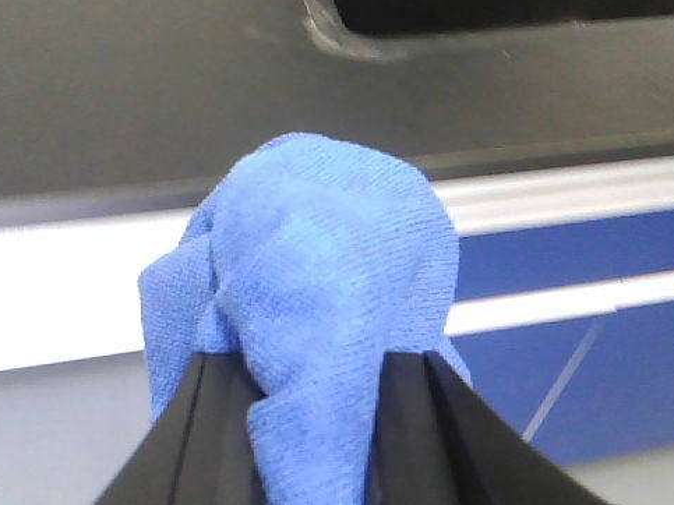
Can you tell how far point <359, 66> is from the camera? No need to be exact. About 0.48 m.
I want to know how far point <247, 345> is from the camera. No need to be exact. About 0.10 m.
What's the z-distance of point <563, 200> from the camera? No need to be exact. About 0.52 m.
